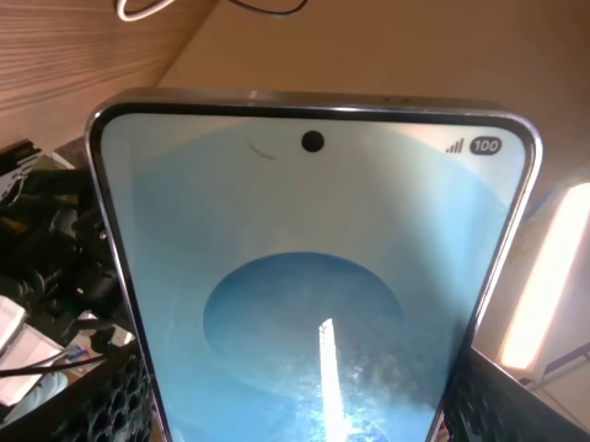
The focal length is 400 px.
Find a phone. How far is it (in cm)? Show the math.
Pixel: (312, 213)
Edges: (117, 266), (500, 266)
Apparent span = 500 - 117 = 383 px
Actual span ≈ 7.2 cm
Distance from the camera = focal length × actual span / apparent span = 400 × 7.2 / 383 = 7.5 cm
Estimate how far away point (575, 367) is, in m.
2.194
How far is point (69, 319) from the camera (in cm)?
44.4
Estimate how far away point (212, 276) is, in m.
0.076
